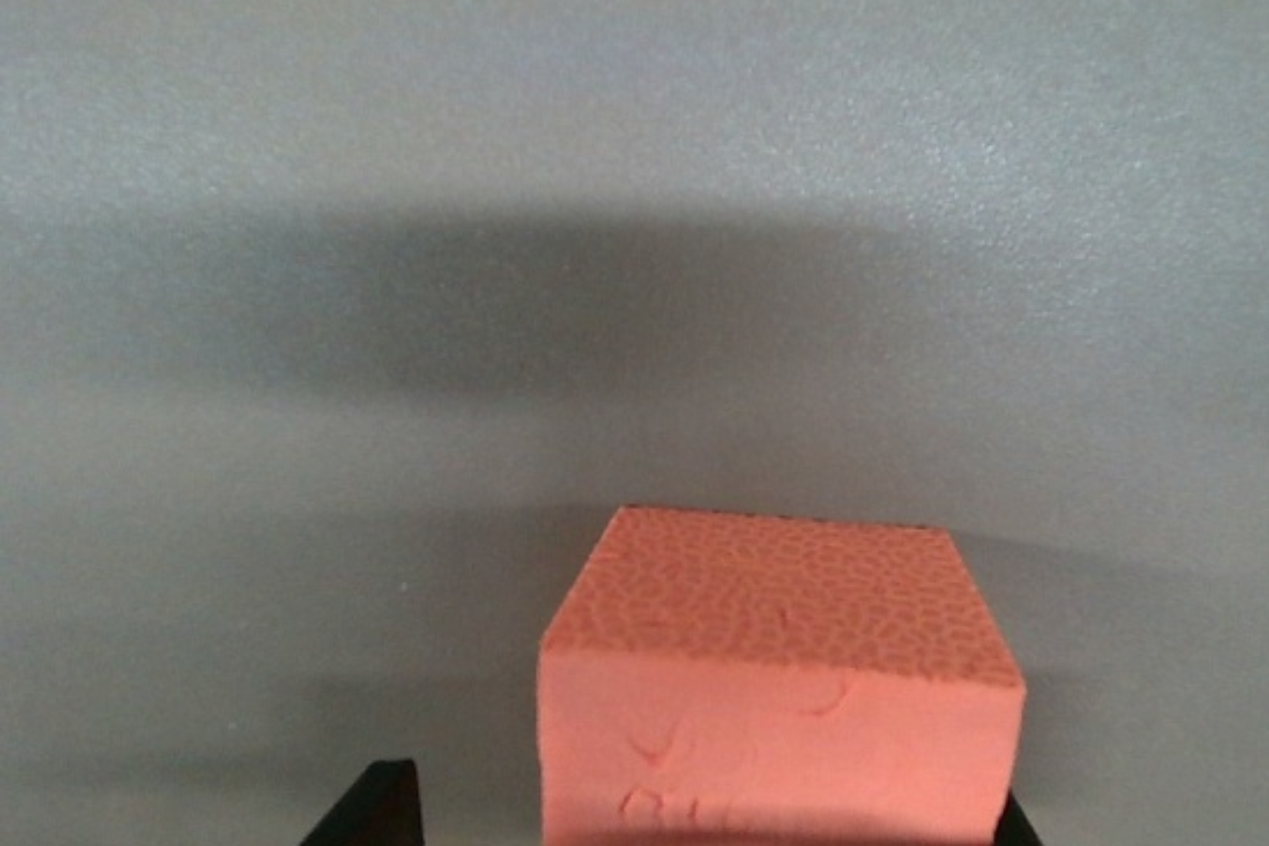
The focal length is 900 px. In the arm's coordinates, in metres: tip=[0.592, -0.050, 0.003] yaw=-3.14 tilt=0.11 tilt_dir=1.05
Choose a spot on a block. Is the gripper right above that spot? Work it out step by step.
Block: pixel (782, 696)
Going straight down, the gripper lands at: (686, 782)
Gap right in the picture ≈ 0.017 m
Gap up in the picture ≈ 0.040 m
Picture right, in the arm's axes = (cos(yaw), sin(yaw)) = (cos(-3.14), sin(-3.14)) = (-1.000, -0.002)
Picture up, in the arm's axes = (-sin(yaw), cos(yaw)) = (0.002, -1.000)
Move = gap right × picture right + gap up × picture up = 0.017 × (-1.000, -0.002) + 0.040 × (0.002, -1.000) = (-0.017, -0.040) m
New position = tip + move = (0.592, -0.050) + (-0.017, -0.040) = (0.575, -0.090) m
Length of the move = √((-0.017)² + (-0.040)²) = 0.043 m
Lined up (within 0.02 m)? 0.043 ≥ 0.02, so no
